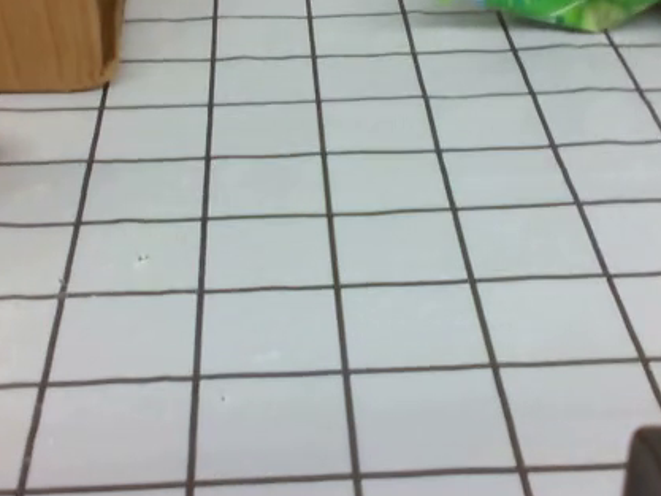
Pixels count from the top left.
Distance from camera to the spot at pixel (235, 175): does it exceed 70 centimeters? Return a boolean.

False

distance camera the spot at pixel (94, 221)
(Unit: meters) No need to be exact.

0.37 meters

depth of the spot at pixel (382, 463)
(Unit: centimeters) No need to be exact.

30 centimeters

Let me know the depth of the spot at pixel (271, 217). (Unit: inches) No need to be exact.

15 inches

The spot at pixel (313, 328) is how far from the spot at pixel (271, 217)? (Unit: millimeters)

60 millimeters

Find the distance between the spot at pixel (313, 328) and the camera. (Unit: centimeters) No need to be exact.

34 centimeters

